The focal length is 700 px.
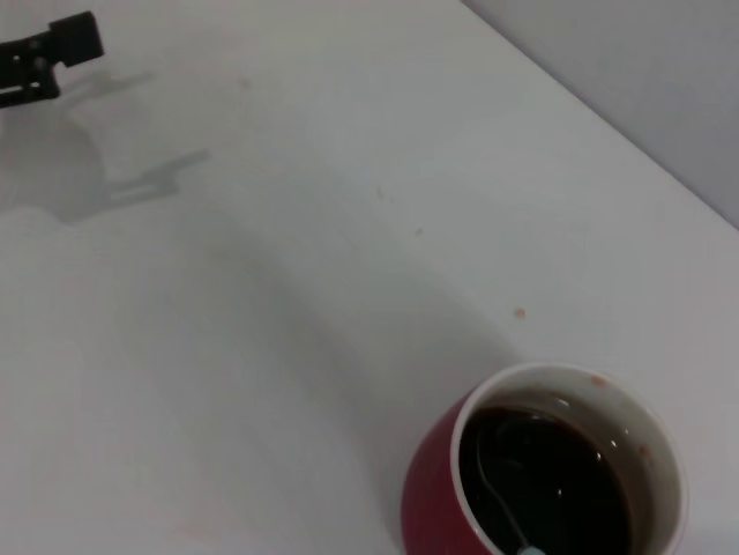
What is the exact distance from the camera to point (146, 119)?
0.396m

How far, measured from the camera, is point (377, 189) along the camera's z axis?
39.1 cm

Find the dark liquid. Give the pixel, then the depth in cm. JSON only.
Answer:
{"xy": [554, 479], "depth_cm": 28.4}

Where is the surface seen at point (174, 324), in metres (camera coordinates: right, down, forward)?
(-0.096, 0.021, 0.331)

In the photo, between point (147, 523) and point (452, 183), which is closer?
point (147, 523)

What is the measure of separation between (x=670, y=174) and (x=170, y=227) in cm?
29.3

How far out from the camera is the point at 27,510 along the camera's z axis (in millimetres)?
280

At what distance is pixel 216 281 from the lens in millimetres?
347

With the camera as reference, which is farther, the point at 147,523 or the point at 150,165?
the point at 150,165

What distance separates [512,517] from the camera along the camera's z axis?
0.280 m

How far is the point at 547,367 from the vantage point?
0.810 feet

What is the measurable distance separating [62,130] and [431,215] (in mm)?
206

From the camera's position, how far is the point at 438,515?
23.8 centimetres

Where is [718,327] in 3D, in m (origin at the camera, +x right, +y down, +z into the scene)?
(0.179, 0.026, 0.371)

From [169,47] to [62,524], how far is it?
28.1cm

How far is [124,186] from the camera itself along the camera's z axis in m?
0.370

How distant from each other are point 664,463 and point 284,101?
0.949 ft
